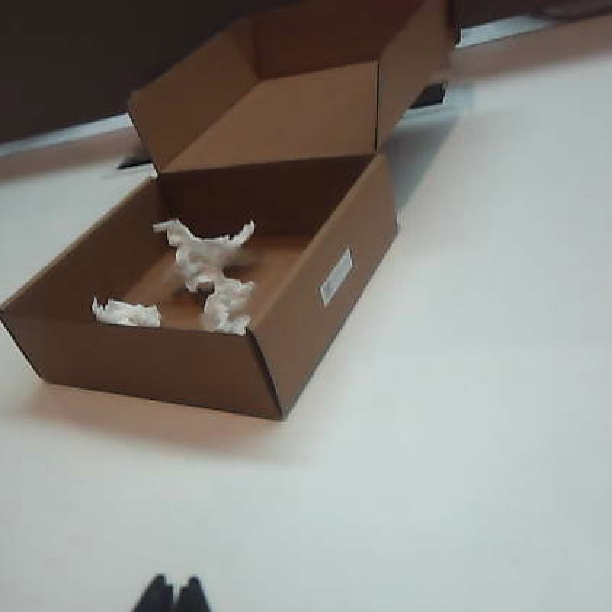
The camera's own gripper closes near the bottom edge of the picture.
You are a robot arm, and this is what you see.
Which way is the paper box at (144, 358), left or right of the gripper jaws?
left
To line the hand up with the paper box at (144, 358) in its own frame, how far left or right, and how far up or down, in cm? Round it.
5 centimeters to the left / 12 centimeters down
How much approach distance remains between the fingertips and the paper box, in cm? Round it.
roughly 26 centimeters
